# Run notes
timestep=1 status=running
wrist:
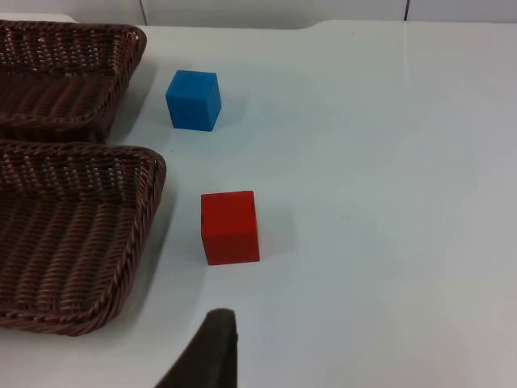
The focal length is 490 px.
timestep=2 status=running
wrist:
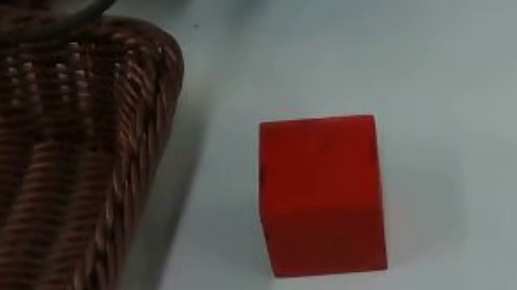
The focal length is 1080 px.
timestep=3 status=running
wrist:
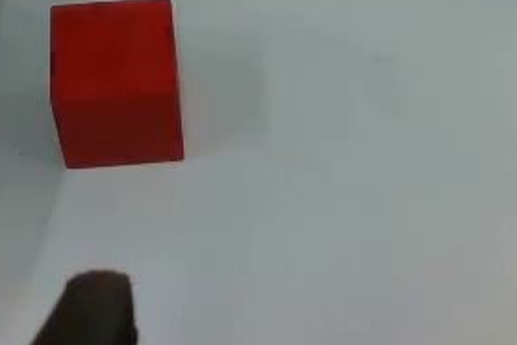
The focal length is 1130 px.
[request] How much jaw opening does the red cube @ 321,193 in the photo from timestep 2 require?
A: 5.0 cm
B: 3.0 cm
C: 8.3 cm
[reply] A
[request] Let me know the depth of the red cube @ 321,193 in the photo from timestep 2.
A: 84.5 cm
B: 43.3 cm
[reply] B
